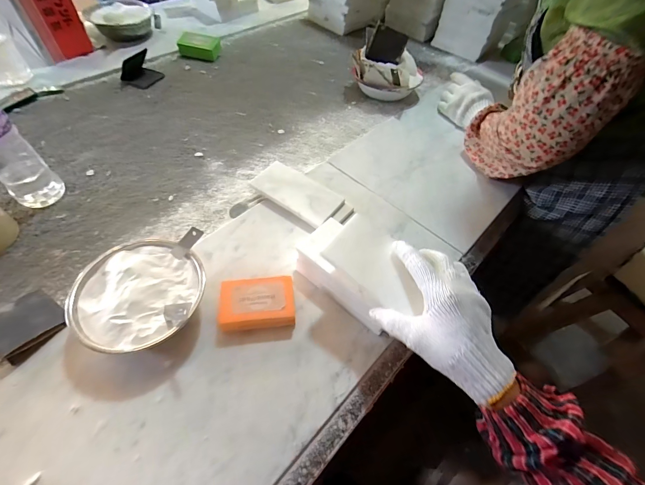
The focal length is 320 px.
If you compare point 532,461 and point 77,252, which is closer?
point 532,461

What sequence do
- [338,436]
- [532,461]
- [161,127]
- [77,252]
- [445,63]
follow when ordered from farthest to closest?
[445,63], [161,127], [77,252], [338,436], [532,461]

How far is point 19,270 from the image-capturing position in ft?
1.456

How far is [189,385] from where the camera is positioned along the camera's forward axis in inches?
14.50

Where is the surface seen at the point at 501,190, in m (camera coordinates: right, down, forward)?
(0.341, -0.099, 0.606)

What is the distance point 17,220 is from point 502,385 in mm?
686

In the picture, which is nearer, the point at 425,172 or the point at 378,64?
the point at 425,172

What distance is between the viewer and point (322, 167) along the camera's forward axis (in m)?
0.615

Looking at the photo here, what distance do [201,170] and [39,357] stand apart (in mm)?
361

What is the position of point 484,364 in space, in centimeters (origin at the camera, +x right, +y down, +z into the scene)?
(14.8, 11.2, 29.1)

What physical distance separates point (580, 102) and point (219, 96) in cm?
67.7

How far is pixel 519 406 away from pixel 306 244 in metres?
0.283

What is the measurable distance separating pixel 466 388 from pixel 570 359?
4.136 feet

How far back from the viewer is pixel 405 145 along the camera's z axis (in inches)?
26.21

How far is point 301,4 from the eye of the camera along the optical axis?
1.099 m

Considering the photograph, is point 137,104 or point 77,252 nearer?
point 77,252

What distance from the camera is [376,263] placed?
376 millimetres

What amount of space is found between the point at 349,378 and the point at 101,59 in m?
0.931

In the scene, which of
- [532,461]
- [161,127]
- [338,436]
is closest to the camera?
[532,461]

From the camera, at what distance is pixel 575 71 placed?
1.328 feet

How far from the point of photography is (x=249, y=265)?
475 millimetres

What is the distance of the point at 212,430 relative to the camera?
344 millimetres

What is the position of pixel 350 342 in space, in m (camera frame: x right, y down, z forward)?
(0.036, 0.129, 0.409)
